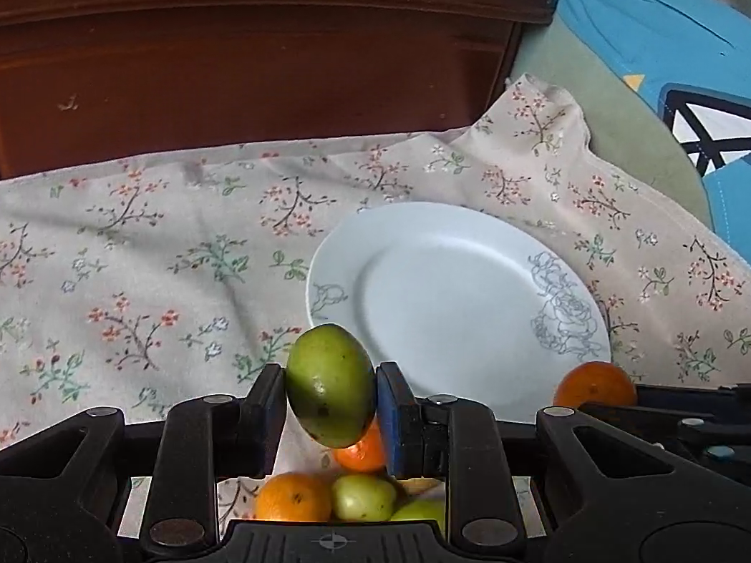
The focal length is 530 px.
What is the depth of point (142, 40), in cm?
31.9
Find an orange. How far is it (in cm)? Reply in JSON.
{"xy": [288, 498], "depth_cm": 20.8}
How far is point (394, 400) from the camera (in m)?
0.120
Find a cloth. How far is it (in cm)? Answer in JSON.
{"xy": [140, 285], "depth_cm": 31.1}
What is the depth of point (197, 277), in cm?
31.9
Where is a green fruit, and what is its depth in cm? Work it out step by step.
Position in the image: (331, 381)
Endpoints: (309, 330), (353, 443)
Size in the image = √((353 − 309)² + (443 − 330)²) = 121 px
Physical size ≈ 3.5 cm
Distance from the camera = focal length × physical size / size in the image = 530 × 3.5 / 121 = 15.3 cm
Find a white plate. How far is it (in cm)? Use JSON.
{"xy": [454, 295], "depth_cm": 34.6}
